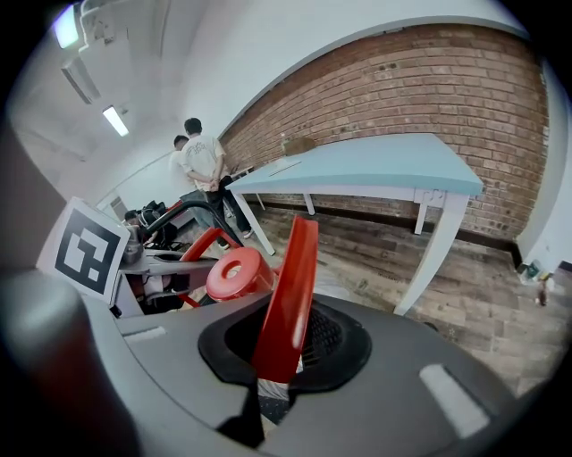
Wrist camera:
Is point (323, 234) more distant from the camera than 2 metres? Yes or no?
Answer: no
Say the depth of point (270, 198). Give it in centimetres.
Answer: Close to 214.6 centimetres.
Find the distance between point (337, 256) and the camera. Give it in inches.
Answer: It's 39.5 inches away.
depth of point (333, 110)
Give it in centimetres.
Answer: Roughly 79.6 centimetres.
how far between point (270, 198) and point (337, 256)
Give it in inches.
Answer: My estimate is 58.6 inches.
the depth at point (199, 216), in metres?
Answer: Point (199, 216) sits about 1.757 metres away.
